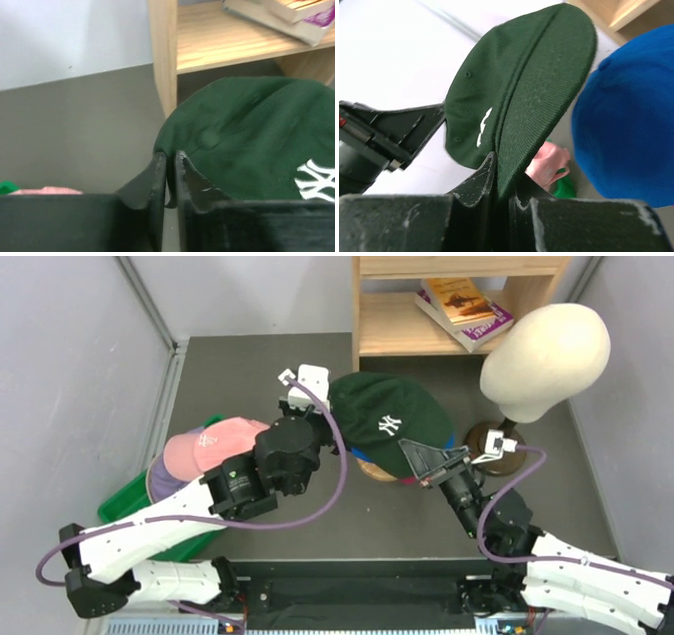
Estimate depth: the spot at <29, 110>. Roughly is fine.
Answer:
About 63 cm
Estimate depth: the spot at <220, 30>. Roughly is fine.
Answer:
About 46 cm
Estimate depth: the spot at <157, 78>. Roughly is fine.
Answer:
About 61 cm
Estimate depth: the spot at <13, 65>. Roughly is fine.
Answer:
About 63 cm
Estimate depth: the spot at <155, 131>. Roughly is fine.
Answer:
About 58 cm
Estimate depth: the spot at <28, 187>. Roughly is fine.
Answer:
About 51 cm
